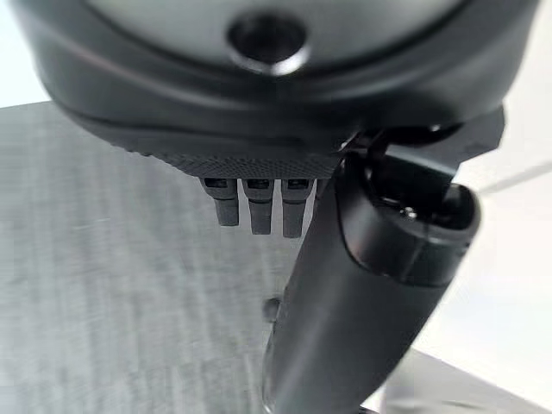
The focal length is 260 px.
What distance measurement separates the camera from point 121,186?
52.5 cm

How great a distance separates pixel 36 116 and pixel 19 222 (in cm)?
21.4

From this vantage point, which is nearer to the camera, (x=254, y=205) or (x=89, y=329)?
(x=254, y=205)

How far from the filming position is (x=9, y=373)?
511mm

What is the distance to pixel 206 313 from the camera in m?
0.547

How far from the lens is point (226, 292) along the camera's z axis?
21.46 inches

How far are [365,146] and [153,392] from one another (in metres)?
0.669

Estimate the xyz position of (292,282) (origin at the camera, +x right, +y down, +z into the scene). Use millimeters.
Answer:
(2, 22, 86)

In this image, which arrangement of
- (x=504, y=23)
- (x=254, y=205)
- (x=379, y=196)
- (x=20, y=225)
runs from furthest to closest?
(x=20, y=225)
(x=254, y=205)
(x=379, y=196)
(x=504, y=23)

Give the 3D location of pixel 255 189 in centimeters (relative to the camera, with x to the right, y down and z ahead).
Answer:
(-1.5, -1.3, 12.3)

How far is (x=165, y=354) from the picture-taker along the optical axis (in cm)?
54.1

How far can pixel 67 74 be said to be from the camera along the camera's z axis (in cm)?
4.8

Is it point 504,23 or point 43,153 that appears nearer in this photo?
point 504,23

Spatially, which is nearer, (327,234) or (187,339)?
(327,234)

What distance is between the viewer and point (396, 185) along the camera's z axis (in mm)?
61

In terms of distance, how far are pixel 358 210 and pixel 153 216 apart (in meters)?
0.551

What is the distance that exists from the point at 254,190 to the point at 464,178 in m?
0.287

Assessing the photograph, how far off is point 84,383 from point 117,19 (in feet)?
2.339

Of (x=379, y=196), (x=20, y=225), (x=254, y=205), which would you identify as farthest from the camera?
(x=20, y=225)

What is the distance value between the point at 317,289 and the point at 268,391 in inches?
2.37

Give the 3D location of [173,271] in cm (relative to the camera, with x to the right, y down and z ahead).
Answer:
(-23.3, 11.0, 53.4)

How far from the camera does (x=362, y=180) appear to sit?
61mm

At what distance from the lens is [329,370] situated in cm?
8.2
